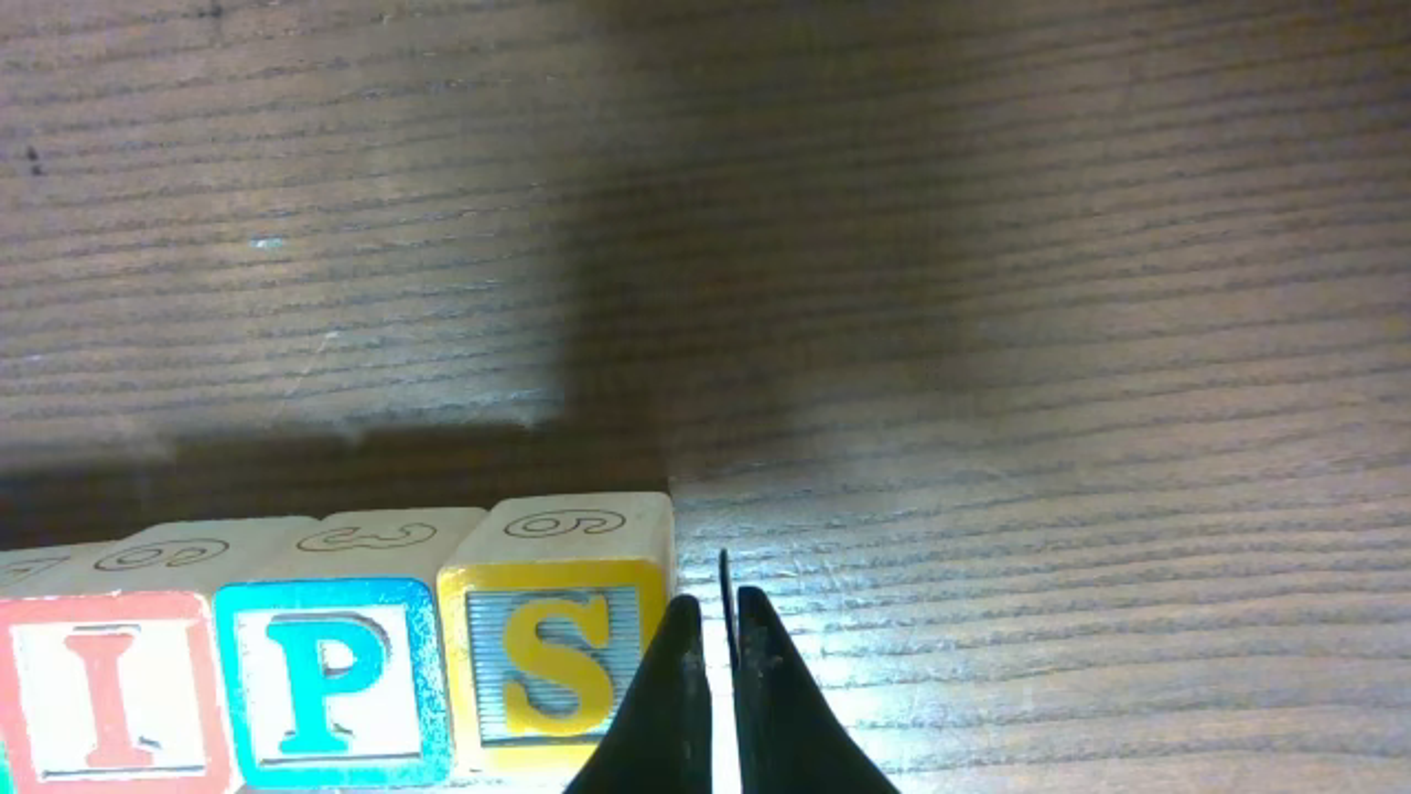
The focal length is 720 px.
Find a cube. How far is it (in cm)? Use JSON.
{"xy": [325, 627], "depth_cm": 9.4}
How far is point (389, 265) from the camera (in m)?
0.12
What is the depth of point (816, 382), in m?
0.12
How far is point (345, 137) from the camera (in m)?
0.11
